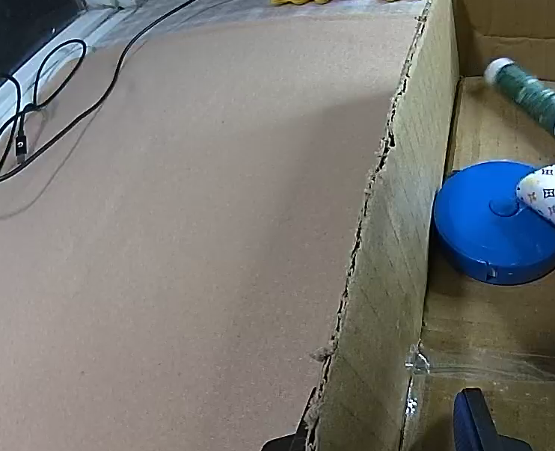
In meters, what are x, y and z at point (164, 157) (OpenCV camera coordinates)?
(-0.068, -0.040, 0.264)

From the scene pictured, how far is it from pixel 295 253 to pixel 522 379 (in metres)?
0.099

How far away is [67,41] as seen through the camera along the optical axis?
1.578 feet

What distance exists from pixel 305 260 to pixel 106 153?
0.603 feet

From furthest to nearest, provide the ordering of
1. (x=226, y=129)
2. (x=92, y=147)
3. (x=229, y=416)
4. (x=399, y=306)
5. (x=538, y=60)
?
(x=92, y=147) → (x=226, y=129) → (x=538, y=60) → (x=229, y=416) → (x=399, y=306)

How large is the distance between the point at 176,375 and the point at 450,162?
14.0 centimetres

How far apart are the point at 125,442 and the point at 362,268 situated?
0.401ft

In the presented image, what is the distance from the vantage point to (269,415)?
144 mm

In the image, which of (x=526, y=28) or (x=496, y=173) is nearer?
(x=496, y=173)

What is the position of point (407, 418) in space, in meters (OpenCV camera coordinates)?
(0.036, 0.056, 0.121)

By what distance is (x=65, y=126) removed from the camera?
1.177ft

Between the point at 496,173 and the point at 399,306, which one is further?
the point at 496,173

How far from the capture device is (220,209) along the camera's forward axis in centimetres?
21.6

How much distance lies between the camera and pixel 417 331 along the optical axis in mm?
134

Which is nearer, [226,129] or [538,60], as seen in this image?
[538,60]

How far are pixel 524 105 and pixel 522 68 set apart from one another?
1.52 inches

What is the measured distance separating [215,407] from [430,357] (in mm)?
76

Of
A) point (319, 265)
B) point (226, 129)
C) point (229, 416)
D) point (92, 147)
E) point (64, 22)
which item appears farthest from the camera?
point (64, 22)

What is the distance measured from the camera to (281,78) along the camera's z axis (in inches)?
11.01

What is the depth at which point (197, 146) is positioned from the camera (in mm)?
259

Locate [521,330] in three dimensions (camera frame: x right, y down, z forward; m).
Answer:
(0.076, 0.033, 0.126)

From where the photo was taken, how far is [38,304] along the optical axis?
22.4cm

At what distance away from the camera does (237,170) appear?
0.758 feet
